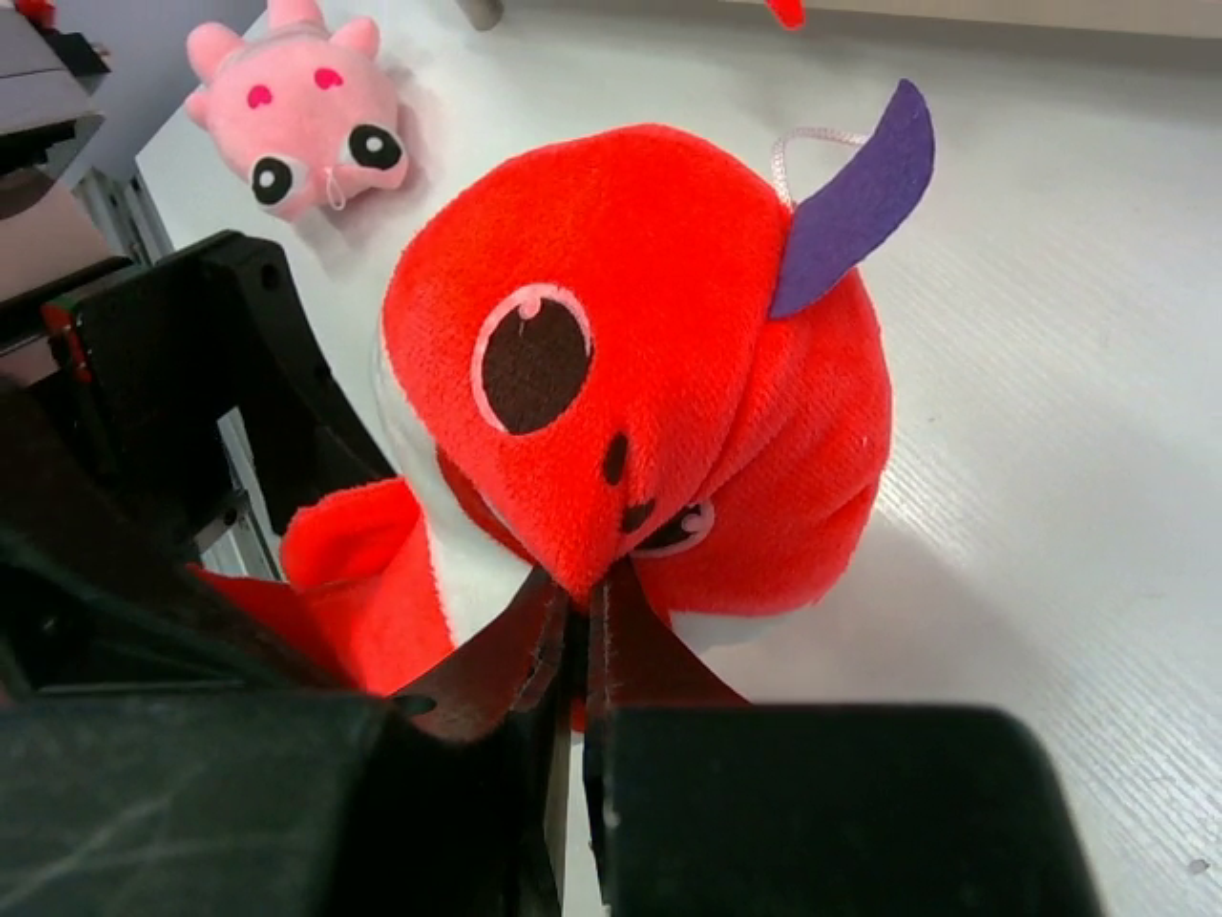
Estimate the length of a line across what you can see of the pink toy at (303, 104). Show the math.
Real size ≈ 11.3 cm
Edges: (208, 133), (387, 80)
Size in the image = √((387 - 208)² + (133 - 80)²) = 187 px
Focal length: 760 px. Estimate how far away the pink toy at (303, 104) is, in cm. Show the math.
Distance = focal length × real size / size in the image = 760 × 11.3 / 187 = 45.9 cm
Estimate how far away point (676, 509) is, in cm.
12.1
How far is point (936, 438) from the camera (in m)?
0.30
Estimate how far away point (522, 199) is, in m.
0.13
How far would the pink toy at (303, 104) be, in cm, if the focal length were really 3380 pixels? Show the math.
Distance = focal length × real size / size in the image = 3380 × 11.3 / 187 = 204.2 cm
